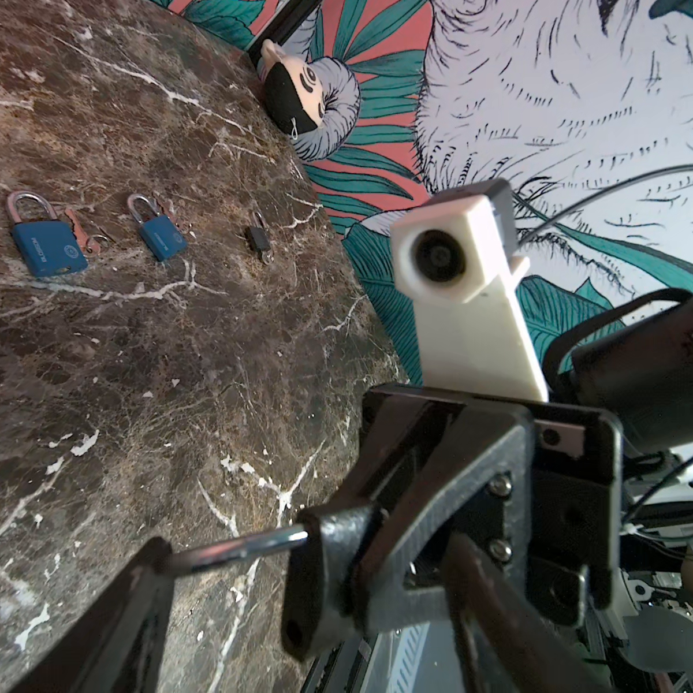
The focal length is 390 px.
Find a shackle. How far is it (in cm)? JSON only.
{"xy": [240, 548], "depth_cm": 8.9}
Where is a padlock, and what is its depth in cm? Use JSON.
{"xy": [165, 238], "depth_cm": 36.8}
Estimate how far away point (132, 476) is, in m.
0.277
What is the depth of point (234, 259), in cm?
46.0
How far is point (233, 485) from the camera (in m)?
0.340
